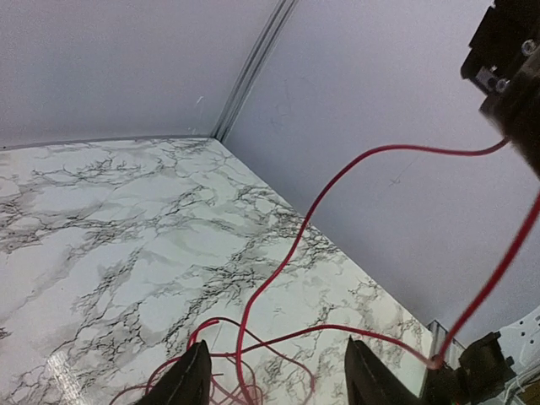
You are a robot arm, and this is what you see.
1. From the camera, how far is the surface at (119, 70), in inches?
17in
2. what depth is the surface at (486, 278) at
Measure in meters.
0.47m
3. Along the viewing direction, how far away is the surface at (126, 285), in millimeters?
286mm
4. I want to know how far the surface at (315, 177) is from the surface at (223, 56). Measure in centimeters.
36cm
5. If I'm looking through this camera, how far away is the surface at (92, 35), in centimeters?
34cm
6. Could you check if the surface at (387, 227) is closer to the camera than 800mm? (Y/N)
Y
